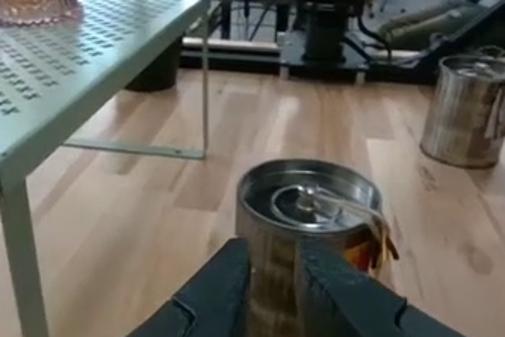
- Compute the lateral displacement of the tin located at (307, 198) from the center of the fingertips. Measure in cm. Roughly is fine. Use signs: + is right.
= 3
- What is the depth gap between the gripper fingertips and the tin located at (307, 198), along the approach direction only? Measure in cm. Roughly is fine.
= 15
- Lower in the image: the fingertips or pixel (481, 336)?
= pixel (481, 336)
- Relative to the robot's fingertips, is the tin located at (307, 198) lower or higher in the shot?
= higher
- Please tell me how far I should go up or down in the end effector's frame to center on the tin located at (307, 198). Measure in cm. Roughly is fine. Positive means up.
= -4
